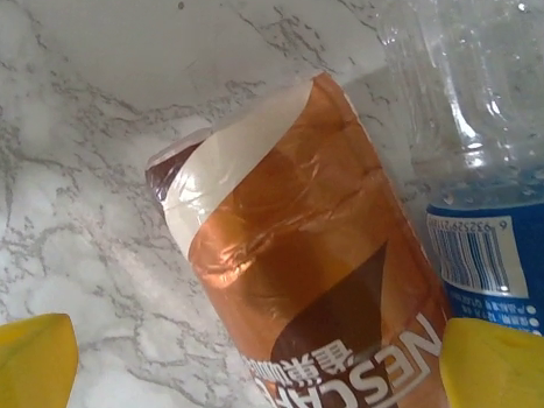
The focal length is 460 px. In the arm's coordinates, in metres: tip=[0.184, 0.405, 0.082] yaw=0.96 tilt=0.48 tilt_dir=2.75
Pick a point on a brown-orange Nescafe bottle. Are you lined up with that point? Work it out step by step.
Brown-orange Nescafe bottle: pixel (309, 282)
Going straight down, the gripper lands at: (263, 327)
Offset right in the image: about 0.010 m
Offset up in the image: about 0.010 m
Image right, in the arm's axes = (cos(yaw), sin(yaw)) = (cos(0.96), sin(0.96)) = (0.574, 0.819)
Image up, in the arm's axes = (-sin(yaw), cos(yaw)) = (-0.819, 0.574)
Move = offset right * image right + offset up * image up = 0.010 * (0.574, 0.819) + 0.010 * (-0.819, 0.574) = (-0.002, 0.014) m
Target = tip + move = (0.184, 0.405) + (-0.002, 0.014) = (0.182, 0.419) m
Distance to move = sqrt((-0.002)^2 + 0.014^2) = 0.014 m
Lined up (within 0.02 m)? 0.014 < 0.02, so yes
